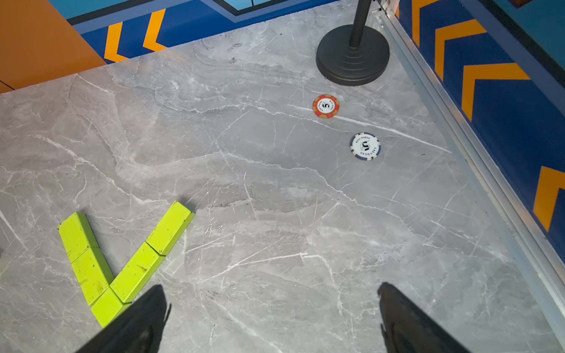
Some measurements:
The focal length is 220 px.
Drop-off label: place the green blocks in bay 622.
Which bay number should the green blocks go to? The green blocks should go to bay 622.
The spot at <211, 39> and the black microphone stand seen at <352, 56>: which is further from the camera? The spot at <211, 39>
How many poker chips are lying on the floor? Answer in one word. Two
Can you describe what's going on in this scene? A grey, marble-look floor has bright yellow-green blocks arranged in a V or check-mark shape and a couple of poker chips lying on it. A black pole with a round base stands near the top, and blue panels with orange chevrons line the edges. Two dark gripper fingers poke in at the bottom.
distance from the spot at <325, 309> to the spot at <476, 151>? Approximately 32 cm
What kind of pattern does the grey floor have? It has a marble-like pattern with thin, pale veins running across it.
